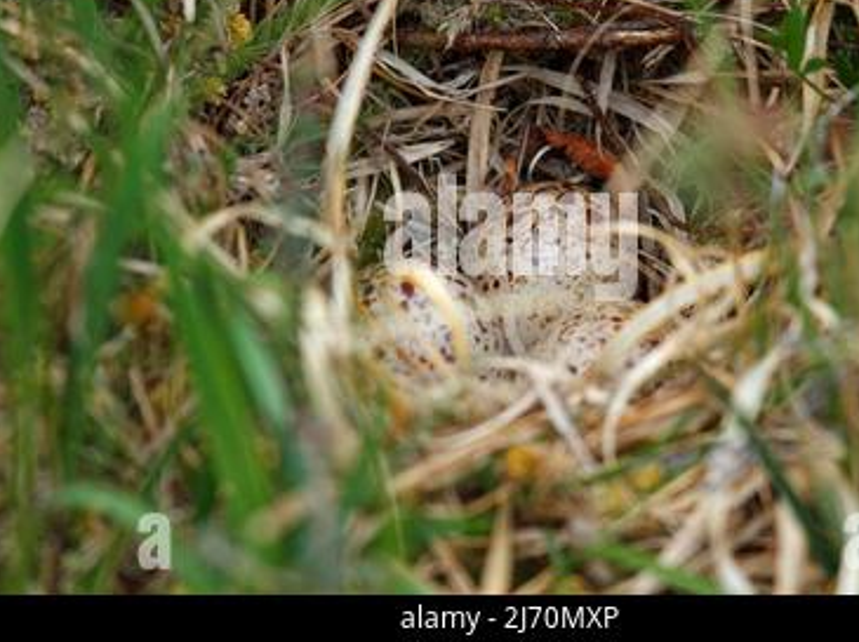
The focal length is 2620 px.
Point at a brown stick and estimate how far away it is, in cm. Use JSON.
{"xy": [547, 38], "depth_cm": 57.7}
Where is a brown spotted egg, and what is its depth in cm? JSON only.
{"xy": [551, 262], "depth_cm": 52.8}
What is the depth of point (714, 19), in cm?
56.6
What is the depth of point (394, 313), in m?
0.493
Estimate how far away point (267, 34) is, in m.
0.578
